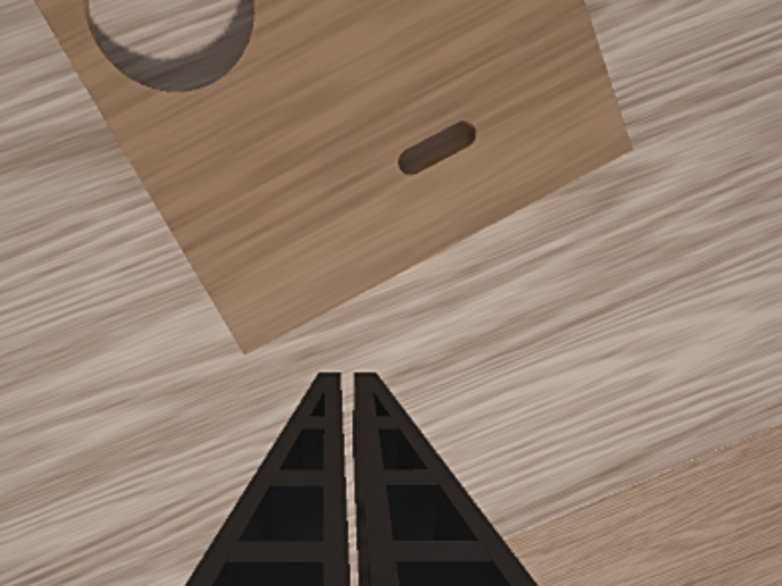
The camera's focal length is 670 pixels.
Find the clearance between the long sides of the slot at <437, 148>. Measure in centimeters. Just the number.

0.8

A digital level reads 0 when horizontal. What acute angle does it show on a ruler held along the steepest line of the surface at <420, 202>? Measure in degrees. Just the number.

0

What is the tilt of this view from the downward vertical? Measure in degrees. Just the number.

22

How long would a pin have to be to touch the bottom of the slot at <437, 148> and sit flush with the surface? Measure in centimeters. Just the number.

0.7

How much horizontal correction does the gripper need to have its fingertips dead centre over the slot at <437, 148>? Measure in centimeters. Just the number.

5.9

